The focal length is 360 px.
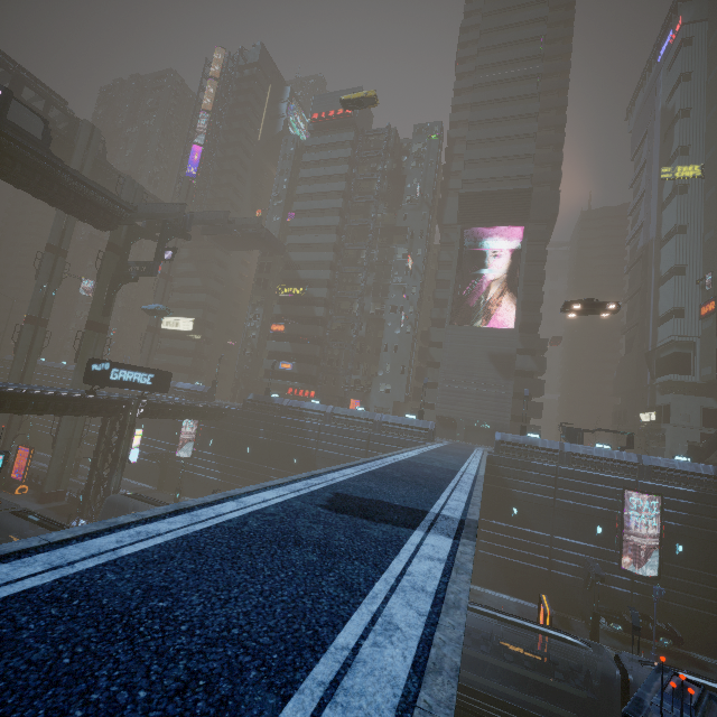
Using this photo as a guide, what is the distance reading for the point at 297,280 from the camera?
5769 centimetres

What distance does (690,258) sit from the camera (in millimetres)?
48344

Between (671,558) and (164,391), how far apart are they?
149ft

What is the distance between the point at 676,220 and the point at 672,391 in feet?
78.0

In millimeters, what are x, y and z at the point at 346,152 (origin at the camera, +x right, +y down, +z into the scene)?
(-1922, -33582, 58562)

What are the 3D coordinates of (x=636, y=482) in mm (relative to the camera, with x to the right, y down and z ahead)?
(23685, 10532, 30500)

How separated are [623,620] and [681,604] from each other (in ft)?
17.0

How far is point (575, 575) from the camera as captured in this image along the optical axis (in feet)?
100

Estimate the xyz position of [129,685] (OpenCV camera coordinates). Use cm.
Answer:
(-162, 230, 253)

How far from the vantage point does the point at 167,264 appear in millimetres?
58844

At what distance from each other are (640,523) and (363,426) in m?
25.6

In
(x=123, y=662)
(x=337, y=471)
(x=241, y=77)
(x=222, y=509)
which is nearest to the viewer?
(x=123, y=662)

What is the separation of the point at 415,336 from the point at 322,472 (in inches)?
1763

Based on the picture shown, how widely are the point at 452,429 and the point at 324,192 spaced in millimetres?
42449

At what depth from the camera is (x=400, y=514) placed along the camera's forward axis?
312 inches

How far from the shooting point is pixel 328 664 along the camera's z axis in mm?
3023

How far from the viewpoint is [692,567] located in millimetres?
28359

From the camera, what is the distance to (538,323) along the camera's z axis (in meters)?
48.2

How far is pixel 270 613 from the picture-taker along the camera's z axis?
361cm

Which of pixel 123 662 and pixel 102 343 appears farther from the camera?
pixel 102 343

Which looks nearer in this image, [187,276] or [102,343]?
[102,343]

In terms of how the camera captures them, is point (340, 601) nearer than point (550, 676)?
Yes

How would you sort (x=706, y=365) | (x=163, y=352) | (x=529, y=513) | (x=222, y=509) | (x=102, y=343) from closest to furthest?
(x=222, y=509) → (x=529, y=513) → (x=102, y=343) → (x=706, y=365) → (x=163, y=352)
